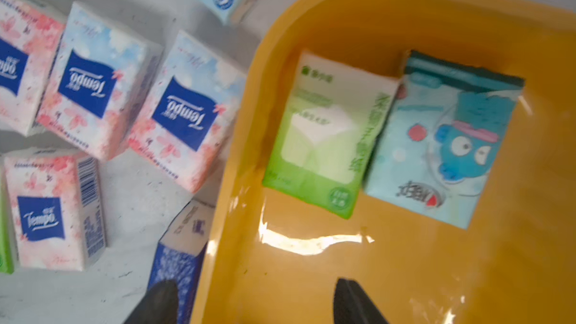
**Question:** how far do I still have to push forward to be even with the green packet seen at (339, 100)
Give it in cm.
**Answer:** Estimated 8.3 centimetres.

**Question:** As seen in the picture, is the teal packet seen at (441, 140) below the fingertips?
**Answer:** No.

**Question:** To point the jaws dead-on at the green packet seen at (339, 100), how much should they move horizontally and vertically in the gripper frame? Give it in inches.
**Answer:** Move the gripper 1.6 inches to the right and 0.9 inches up.

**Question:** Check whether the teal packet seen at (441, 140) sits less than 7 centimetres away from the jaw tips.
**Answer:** no

